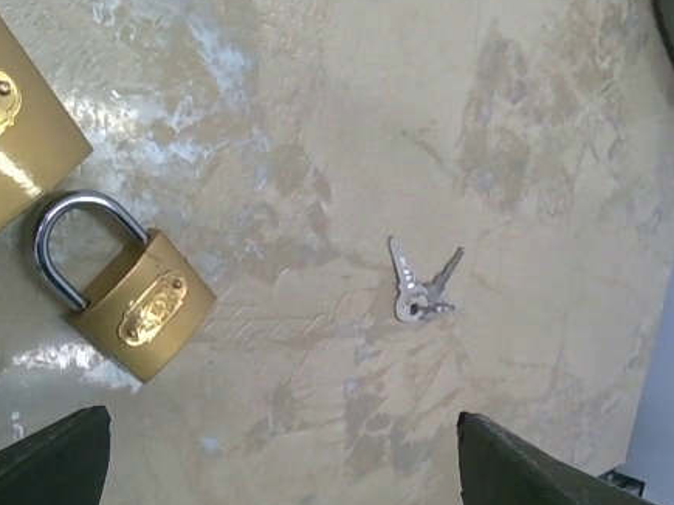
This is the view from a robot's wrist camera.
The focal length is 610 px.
Operator: What width must the gripper clear to close on the brass padlock at (x=146, y=302) (meters)? Use a full sentence.
Robot: The brass padlock at (x=146, y=302) has a width of 0.036 meters.
Operator: How long is the brass padlock at (x=146, y=302), measured along its longest visible side (meters)? Use a full sentence.
Robot: The physical length of the brass padlock at (x=146, y=302) comes to roughly 0.056 meters.
